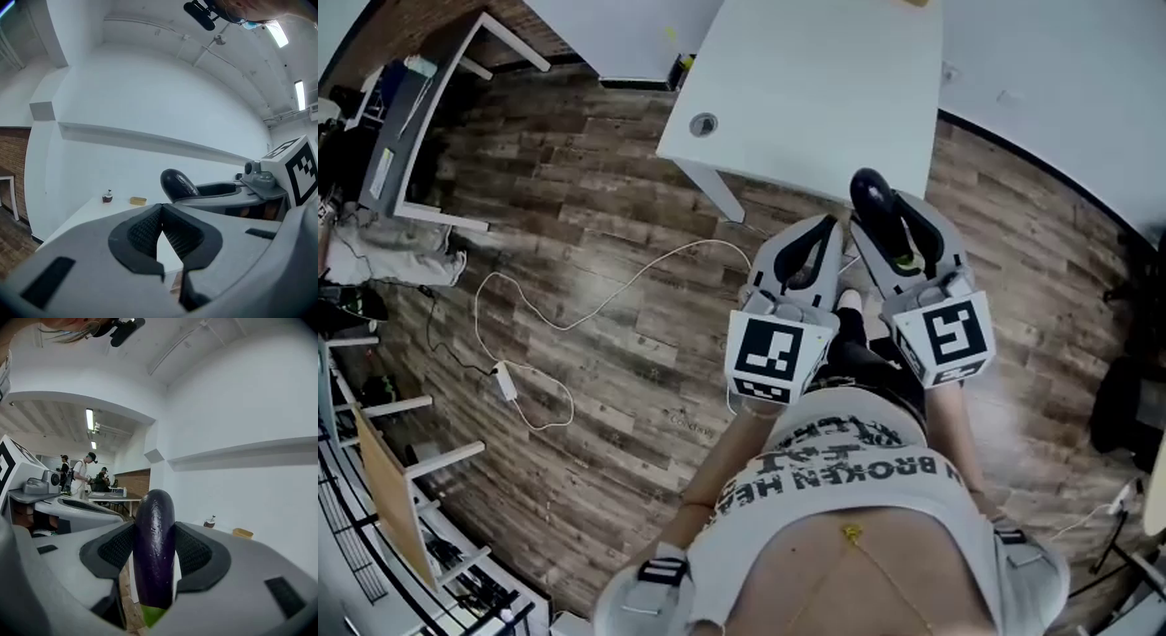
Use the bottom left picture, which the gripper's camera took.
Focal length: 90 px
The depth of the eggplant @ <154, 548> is 8.4 centimeters.
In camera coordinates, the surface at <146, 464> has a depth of 208.9 centimeters.
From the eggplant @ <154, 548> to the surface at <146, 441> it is 171.4 centimeters.
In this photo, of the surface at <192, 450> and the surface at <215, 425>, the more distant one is the surface at <192, 450>.
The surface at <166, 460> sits 139.7 centimeters from the camera.
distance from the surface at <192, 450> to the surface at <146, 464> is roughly 127.1 centimeters
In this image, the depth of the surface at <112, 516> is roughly 9.8 centimeters.
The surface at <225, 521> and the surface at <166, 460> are 108.6 centimeters apart.
